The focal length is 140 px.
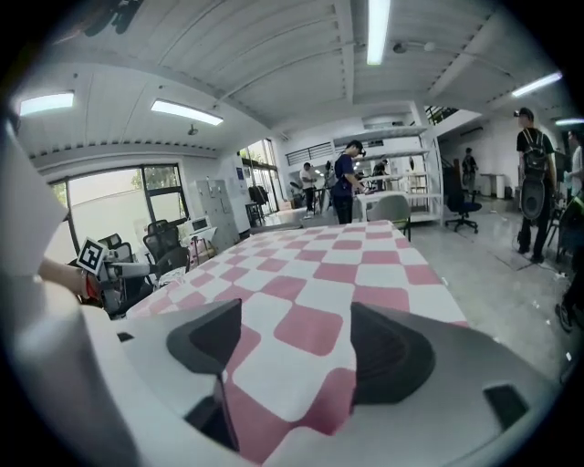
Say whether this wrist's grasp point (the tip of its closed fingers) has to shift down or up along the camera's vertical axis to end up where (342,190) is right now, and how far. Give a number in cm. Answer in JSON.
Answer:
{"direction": "up", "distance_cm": 67.2}

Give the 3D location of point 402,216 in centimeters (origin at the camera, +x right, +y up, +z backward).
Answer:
(111.3, 17.6, -117.7)

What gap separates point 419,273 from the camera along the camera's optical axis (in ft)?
0.647

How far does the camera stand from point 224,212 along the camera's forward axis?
130.89 inches

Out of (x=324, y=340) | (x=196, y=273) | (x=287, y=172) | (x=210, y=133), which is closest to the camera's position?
(x=324, y=340)

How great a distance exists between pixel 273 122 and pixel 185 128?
6.478 ft

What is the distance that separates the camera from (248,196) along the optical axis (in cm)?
489.2

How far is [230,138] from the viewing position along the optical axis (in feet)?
9.800

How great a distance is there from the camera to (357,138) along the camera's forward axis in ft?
6.997

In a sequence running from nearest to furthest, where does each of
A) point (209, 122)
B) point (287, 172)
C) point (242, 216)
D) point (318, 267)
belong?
point (318, 267) → point (209, 122) → point (242, 216) → point (287, 172)

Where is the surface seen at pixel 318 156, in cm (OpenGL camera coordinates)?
(114.9, 364.2, -589.4)

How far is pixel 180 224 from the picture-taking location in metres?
2.845

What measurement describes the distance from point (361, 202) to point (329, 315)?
1.758 m

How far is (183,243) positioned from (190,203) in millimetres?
1349

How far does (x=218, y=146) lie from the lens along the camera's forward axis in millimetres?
3208

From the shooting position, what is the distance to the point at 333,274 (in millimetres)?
277

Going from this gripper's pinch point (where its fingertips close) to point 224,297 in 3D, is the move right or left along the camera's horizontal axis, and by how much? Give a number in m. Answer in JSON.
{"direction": "left", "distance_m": 0.147}

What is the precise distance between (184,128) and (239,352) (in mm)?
3588

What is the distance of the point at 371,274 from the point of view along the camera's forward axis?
9.56 inches

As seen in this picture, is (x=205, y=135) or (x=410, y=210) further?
(x=205, y=135)

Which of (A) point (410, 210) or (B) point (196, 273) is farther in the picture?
(A) point (410, 210)

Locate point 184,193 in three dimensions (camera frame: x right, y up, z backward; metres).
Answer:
(-2.741, 1.011, -2.858)

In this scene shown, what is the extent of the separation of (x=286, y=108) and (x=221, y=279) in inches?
136.35

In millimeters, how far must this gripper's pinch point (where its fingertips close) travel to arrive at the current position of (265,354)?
107

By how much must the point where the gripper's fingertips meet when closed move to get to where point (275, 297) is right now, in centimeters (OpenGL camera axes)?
(-2.8, -6.8, -13.8)

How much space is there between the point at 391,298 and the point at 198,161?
14.541 feet
